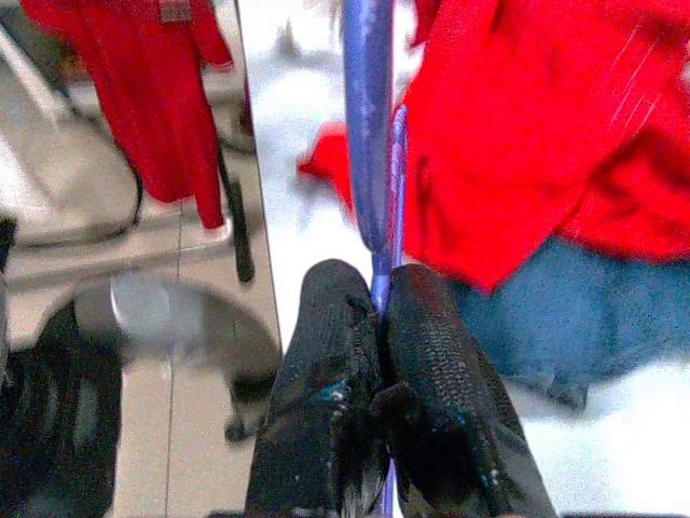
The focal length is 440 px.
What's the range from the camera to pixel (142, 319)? 42.6 centimeters.
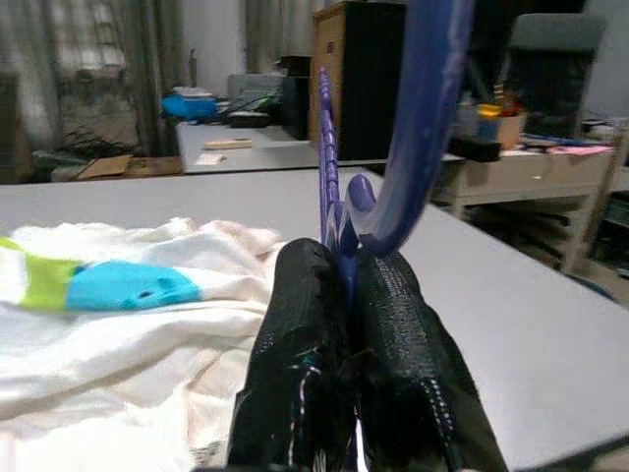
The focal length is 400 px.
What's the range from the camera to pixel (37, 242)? 42.7 centimeters.
